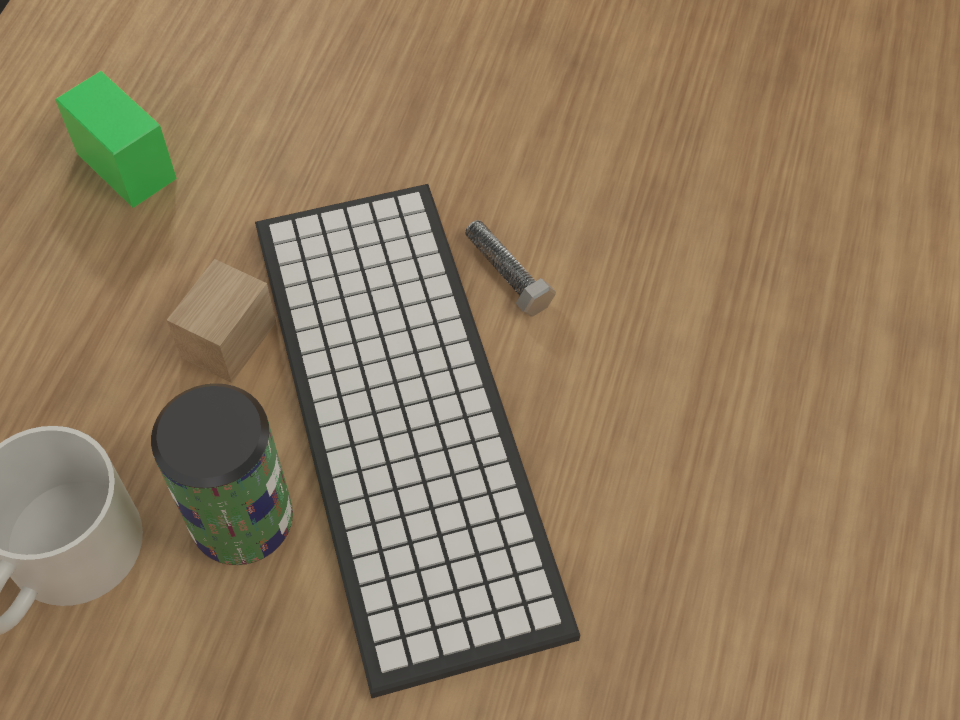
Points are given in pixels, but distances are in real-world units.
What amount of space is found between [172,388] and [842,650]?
1.530 ft

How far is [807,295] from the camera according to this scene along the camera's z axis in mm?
910

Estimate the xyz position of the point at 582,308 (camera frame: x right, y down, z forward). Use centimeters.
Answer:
(7.2, -3.6, 90.3)

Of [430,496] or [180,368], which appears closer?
[430,496]

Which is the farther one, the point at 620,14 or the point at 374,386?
the point at 620,14

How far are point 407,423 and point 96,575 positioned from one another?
21.5cm

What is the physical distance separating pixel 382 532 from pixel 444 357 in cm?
13.4

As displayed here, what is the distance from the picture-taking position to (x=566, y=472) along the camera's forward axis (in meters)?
0.84

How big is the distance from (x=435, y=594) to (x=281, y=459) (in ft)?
0.47

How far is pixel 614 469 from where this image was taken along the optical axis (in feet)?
2.75

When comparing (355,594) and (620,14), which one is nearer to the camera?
(355,594)

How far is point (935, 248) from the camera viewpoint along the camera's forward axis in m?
0.93

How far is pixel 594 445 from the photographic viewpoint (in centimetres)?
84.7

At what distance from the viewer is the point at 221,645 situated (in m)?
0.78

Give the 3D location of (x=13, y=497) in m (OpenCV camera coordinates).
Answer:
(-0.292, 0.086, 0.798)

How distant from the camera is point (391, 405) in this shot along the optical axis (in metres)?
0.84

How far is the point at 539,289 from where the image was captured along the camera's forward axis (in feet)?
2.89

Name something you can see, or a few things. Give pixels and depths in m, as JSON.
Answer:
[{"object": "can", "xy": [223, 472], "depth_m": 0.701}, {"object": "bolt", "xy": [511, 270], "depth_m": 0.896}]
